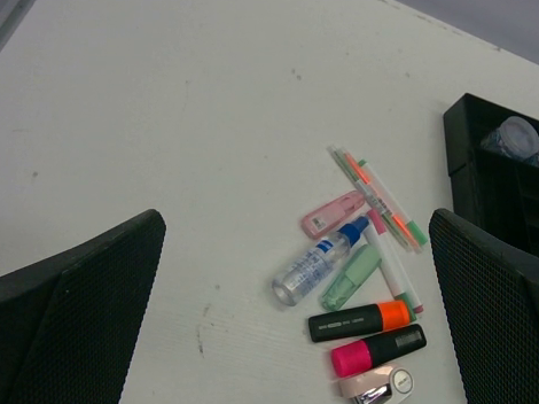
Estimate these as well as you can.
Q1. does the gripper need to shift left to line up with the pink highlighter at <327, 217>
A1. no

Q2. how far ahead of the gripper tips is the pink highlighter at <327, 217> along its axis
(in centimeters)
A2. roughly 20.0cm

